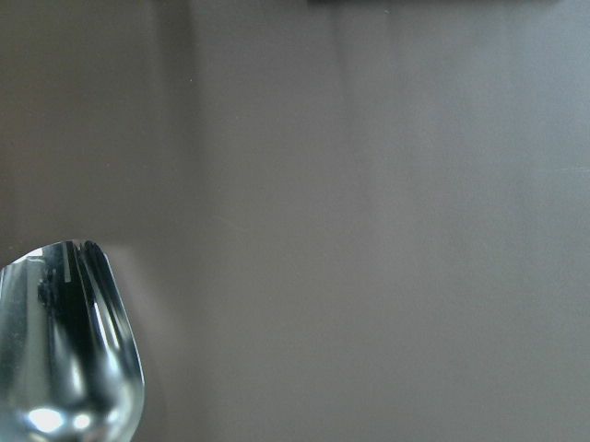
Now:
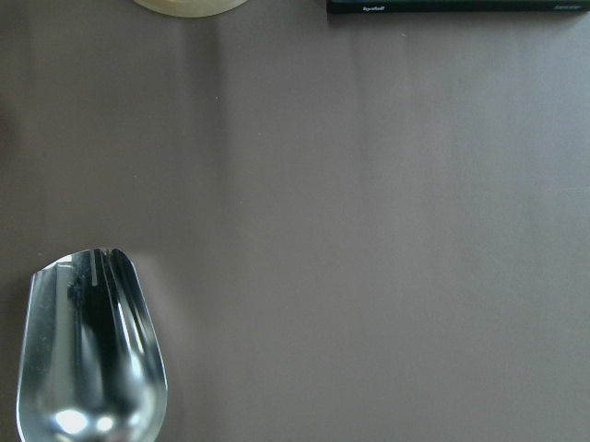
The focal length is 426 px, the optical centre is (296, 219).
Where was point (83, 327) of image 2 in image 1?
[55, 323]
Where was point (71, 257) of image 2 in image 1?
[42, 250]
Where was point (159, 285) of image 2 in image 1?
[136, 278]
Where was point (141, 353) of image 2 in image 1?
[117, 348]
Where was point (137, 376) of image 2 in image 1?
[114, 372]
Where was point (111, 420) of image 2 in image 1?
[88, 418]
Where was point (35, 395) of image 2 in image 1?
[7, 394]
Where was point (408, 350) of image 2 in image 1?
[396, 339]
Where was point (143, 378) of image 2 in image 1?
[120, 375]
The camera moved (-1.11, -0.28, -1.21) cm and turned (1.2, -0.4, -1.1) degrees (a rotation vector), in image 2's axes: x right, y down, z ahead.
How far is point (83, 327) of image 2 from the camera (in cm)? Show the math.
In image 1: (55, 323)
Lens distortion: small
With the camera's turn undone = (55, 323) rotated by (-1.2, 0.4, 1.1) degrees = (56, 327)
Shift in x = 56 − 83 = -27 px
Pixels from centre = 56 − 296 = -240 px
Depth = (focal length × move right − pixels from centre × move ahead) / shift = (426 × (-1.11) − (-240) × (-1.21)) / (-27) = (-472.86 − 290.4) / (-27) = -763.26 / (-27) = 28.3 cm
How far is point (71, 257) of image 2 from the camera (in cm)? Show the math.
In image 1: (42, 250)
Lens distortion: small
With the camera's turn undone = (42, 250) rotated by (-1.2, 0.4, 1.1) degrees = (45, 254)
Shift in x = 45 − 71 = -26 px
Pixels from centre = 45 − 296 = -251 px
Depth = (focal length × move right − pixels from centre × move ahead) / shift = (426 × (-1.11) − (-251) × (-1.21)) / (-26) = (-472.86 − 303.71) / (-26) = -776.57 / (-26) = 29.9 cm
